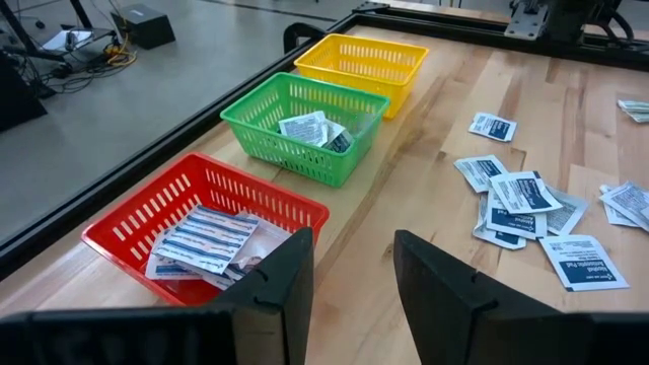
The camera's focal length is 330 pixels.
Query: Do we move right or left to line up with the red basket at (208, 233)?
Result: Left.
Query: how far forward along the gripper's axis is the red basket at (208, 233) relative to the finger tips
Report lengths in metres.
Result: ~0.139 m.
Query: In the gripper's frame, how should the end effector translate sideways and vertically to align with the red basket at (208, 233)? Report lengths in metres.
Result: 0.107 m left, 0.072 m down.
